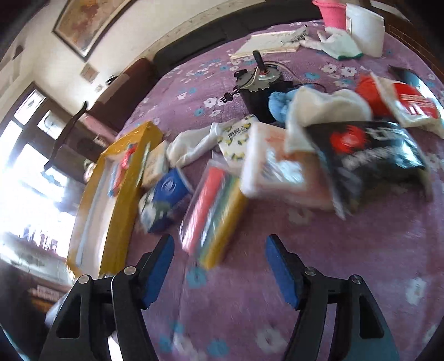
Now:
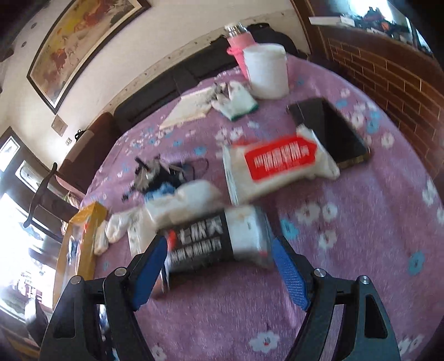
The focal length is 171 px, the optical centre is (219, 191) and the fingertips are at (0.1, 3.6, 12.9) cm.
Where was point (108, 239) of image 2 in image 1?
[172, 163]
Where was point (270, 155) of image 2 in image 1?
[411, 98]
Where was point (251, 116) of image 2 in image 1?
[358, 62]
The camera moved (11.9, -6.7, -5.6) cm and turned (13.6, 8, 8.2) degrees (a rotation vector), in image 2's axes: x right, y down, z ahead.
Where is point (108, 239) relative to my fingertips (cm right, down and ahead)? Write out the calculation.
Match in image 1: (172, 163)
Lens distortion: too large to triangulate
Depth ≈ 27.3 cm
Right of the camera ≈ -21.5 cm
Down from the camera ≈ 9.3 cm
Offset = (right, down, depth) - fingertips = (-21.5, 9.3, 27.3) - (0.1, 3.6, 12.9) = (-21.6, 5.7, 14.4) cm
Between the fingers? no
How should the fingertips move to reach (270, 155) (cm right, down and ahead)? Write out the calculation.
Match in image 1: (411, 98)
Lens distortion: too large to triangulate
Depth ≈ 16.6 cm
Right of the camera ≈ 5.3 cm
Down from the camera ≈ -3.7 cm
Offset = (right, down, depth) - fingertips = (5.3, -3.7, 16.6) - (0.1, 3.6, 12.9) = (5.2, -7.3, 3.7) cm
Between the fingers? no
